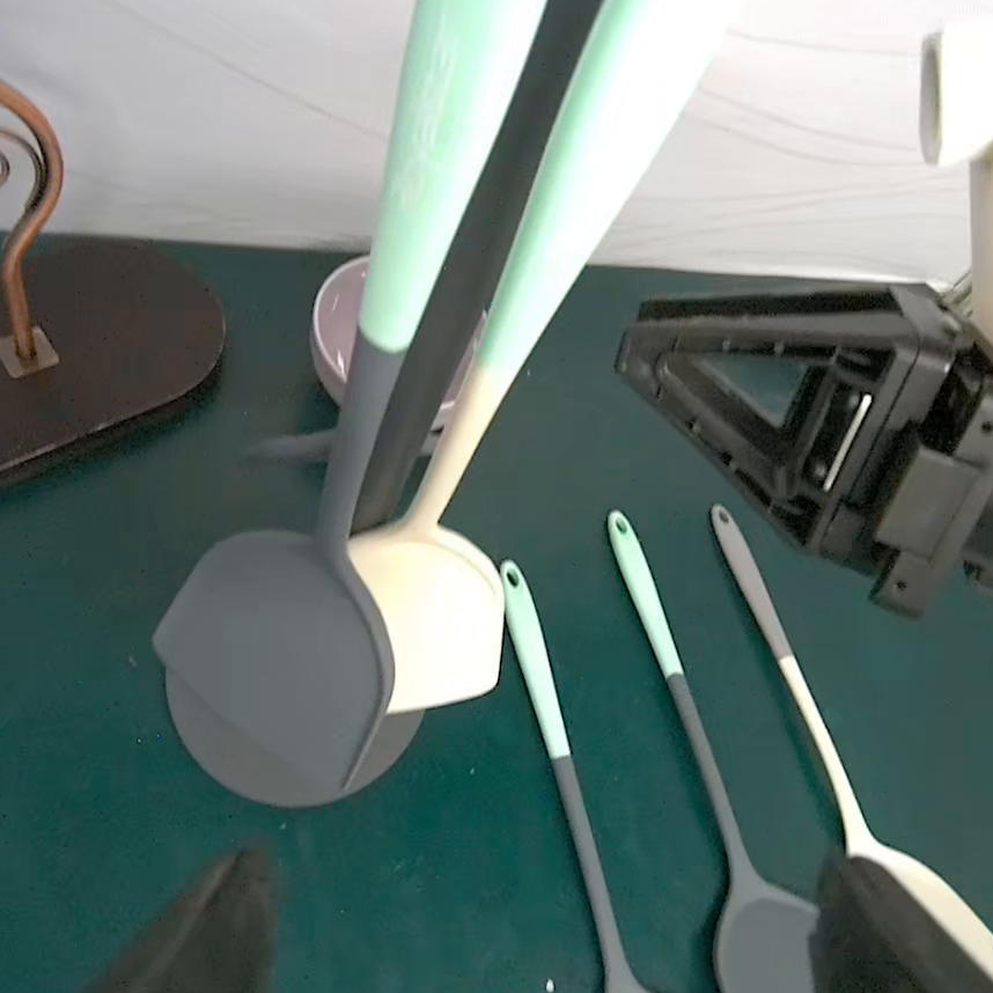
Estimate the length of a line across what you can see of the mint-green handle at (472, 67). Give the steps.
Real size: about 1.9 cm
Edge pixels: (406, 49), (516, 79)
Size in the image = sqrt((516 - 406)^2 + (79 - 49)^2) = 114 px
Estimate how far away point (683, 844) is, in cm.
45.0
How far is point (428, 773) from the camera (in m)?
0.419
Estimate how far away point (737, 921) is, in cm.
43.1
